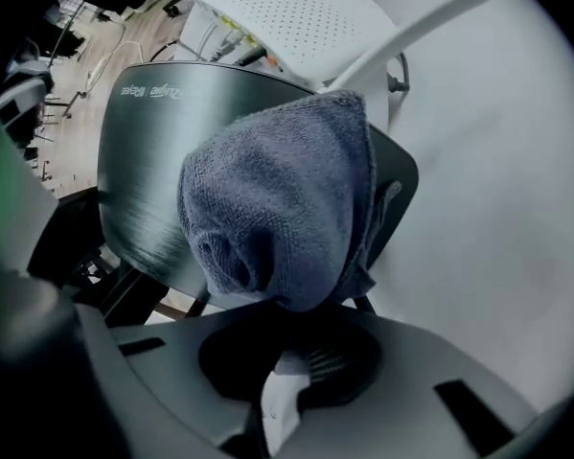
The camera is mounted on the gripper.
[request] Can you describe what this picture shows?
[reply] A crumpled grey-blue cloth sits on a dark, shiny panel with rounded corners, seen from above a gripper, with a white perforated object and cables behind it.
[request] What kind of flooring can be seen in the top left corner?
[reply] Light wood-look flooring
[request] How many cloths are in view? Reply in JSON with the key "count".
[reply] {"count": 1}
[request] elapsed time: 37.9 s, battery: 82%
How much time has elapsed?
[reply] 37.9 s
[request] I'd like to know the distance between the cloth at [283, 204] and the spot at pixel [329, 286]. Answer in cm. A rough figure will do. Just the number.
[reply] 5
